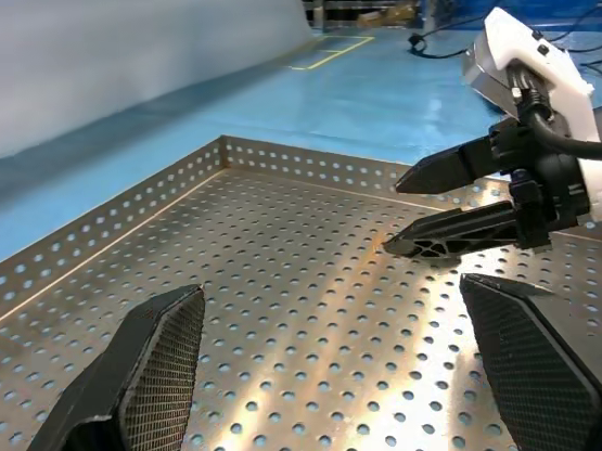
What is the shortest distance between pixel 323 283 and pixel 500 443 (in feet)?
0.452

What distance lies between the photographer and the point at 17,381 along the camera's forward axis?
0.232m

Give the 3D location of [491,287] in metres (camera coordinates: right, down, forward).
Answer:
(0.041, 0.014, 0.092)

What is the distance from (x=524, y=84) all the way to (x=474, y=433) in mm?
162

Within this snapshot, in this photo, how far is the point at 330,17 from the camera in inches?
49.74

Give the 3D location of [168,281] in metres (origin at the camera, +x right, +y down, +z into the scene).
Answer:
(-0.096, 0.041, 0.306)

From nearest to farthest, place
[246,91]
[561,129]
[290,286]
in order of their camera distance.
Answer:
[561,129] < [290,286] < [246,91]

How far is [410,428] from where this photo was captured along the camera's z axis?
20.4cm

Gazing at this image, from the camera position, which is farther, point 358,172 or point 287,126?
point 287,126

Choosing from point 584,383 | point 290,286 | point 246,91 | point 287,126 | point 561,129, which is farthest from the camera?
point 246,91

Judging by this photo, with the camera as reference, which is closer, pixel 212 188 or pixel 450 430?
pixel 450 430

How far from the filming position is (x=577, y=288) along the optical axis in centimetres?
28.3

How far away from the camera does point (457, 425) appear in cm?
20.5

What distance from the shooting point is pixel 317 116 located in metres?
0.607

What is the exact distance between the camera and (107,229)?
1.137 feet

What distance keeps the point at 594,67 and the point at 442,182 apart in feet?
2.197

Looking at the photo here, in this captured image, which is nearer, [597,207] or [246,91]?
[597,207]

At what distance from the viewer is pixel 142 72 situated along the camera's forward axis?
696 millimetres

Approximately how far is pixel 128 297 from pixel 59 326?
0.151 ft

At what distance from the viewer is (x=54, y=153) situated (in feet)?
1.773

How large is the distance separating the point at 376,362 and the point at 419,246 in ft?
0.255

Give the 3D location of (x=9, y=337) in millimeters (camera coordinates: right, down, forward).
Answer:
(-185, 71, 263)
